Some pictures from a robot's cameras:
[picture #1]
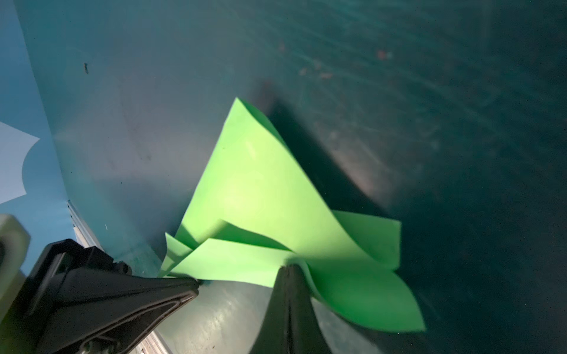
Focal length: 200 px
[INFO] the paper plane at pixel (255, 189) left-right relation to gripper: Left.
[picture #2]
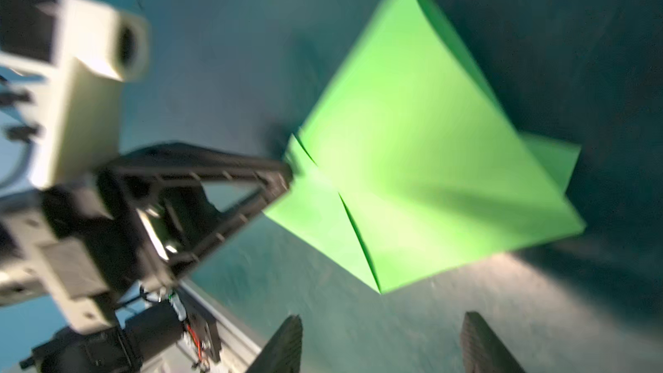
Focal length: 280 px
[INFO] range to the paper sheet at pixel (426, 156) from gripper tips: 2.6 inches.
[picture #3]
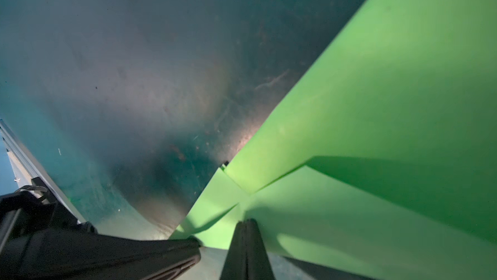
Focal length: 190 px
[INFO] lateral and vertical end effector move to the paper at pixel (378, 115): 1.7 inches right, then 2.5 inches up.
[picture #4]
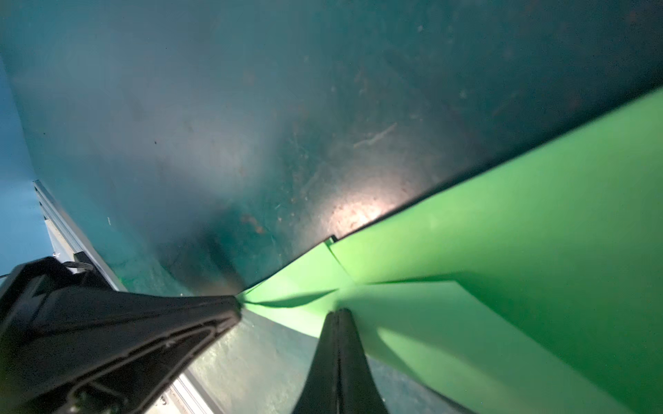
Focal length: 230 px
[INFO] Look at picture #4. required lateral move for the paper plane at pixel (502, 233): Right.
